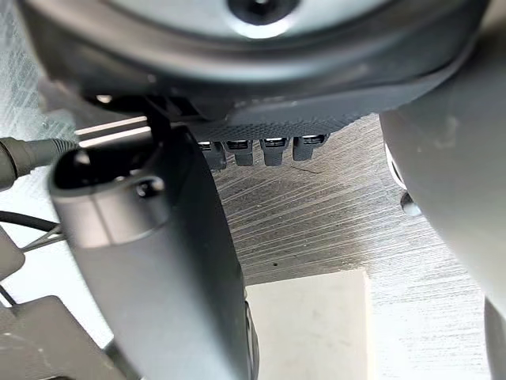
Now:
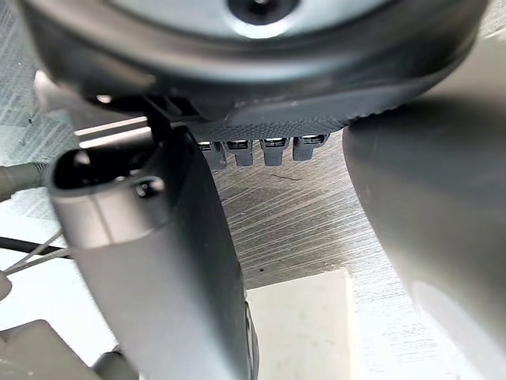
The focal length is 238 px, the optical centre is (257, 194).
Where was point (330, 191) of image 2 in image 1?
[352, 187]
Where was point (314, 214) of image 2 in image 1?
[333, 209]
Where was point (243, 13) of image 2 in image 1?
on the gripper
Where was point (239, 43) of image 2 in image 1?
on the gripper
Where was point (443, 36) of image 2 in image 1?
on the gripper
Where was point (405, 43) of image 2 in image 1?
on the gripper
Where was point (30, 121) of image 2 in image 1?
hidden
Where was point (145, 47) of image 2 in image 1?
on the gripper
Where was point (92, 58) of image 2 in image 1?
on the gripper
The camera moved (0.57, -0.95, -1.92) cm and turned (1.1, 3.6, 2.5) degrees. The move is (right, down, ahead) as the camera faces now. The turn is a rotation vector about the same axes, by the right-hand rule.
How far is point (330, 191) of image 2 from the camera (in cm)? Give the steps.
In image 1: (352, 187)
Lens distortion: small
Corrected for the turn = (352, 187) rotated by (-1.1, -3.6, -2.5) degrees = (335, 188)
Parallax in x = 335 - 330 = 5 px, too small to triangulate
Depth by eye ~ 58.7 cm
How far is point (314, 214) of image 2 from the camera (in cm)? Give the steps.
In image 1: (333, 209)
Lens distortion: small
Corrected for the turn = (333, 209) rotated by (-1.1, -3.6, -2.5) degrees = (318, 210)
Parallax in x = 318 - 314 = 4 px, too small to triangulate
Depth by eye ~ 62.7 cm
